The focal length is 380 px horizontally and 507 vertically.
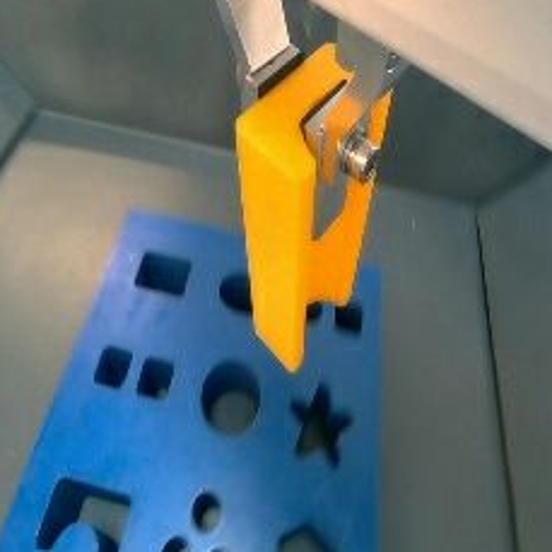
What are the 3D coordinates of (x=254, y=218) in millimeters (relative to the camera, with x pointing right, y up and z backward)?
(-8, 16, -137)

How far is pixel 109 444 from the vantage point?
25.4 centimetres

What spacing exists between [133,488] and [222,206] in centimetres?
23.6

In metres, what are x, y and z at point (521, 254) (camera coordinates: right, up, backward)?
(0.237, 0.016, -0.358)

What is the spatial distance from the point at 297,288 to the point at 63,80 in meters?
0.42

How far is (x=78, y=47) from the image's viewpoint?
0.41m

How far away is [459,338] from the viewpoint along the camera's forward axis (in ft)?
1.18

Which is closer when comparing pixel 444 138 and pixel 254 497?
pixel 254 497

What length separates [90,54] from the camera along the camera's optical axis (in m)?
0.41

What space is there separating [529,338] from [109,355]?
0.35 m

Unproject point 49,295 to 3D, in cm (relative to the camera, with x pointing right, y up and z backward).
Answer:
(-21.5, -1.4, -35.4)

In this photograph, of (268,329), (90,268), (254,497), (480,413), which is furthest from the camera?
(90,268)

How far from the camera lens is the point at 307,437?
0.30 meters

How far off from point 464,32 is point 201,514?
10.24 inches

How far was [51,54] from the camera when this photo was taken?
41.6 centimetres

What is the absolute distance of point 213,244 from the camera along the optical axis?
1.076 feet

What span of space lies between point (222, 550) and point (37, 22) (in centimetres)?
43.0

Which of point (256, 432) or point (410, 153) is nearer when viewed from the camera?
point (256, 432)

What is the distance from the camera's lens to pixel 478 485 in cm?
30.4

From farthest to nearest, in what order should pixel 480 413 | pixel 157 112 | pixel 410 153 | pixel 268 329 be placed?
pixel 157 112 → pixel 410 153 → pixel 480 413 → pixel 268 329

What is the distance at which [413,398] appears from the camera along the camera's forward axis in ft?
1.09

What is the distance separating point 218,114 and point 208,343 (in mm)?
223

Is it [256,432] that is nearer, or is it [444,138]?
[256,432]
